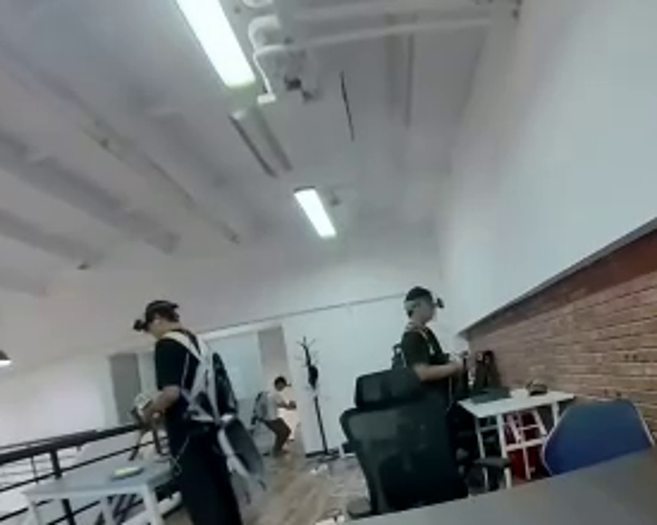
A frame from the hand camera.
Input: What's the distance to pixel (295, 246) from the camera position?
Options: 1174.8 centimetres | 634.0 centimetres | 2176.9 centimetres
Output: 634.0 centimetres
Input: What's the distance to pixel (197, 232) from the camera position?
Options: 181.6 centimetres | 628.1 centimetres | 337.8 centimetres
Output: 628.1 centimetres
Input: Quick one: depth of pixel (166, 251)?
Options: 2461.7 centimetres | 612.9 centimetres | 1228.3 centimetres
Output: 612.9 centimetres
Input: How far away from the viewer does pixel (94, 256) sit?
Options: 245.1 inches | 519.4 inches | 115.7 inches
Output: 245.1 inches
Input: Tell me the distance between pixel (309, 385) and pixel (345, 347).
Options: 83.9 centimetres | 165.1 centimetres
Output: 83.9 centimetres
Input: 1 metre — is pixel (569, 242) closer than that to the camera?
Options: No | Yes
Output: No
